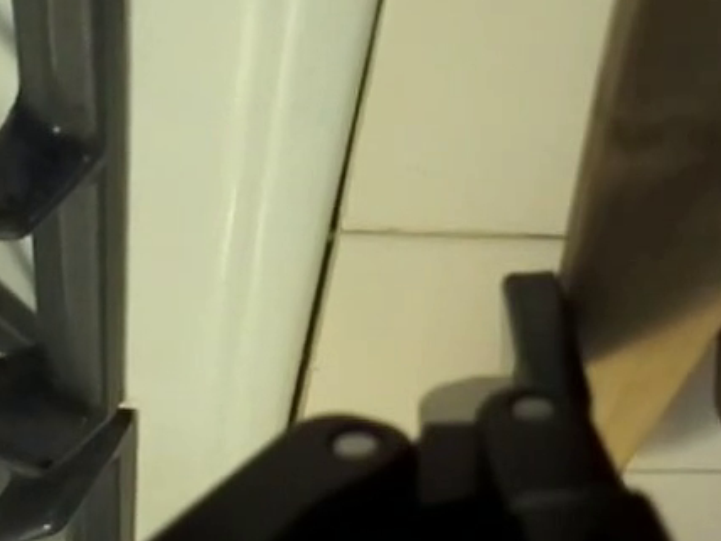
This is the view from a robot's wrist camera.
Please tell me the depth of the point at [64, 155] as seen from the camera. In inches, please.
Depth: 9.7 inches.
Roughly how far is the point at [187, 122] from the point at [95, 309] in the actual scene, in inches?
Straight line: 2.5 inches.
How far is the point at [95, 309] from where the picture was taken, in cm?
About 29.8 centimetres from the camera.
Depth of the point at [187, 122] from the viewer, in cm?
25.5 centimetres from the camera.
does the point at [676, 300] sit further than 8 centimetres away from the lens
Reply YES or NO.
YES
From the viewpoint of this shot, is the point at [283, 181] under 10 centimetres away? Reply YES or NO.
NO
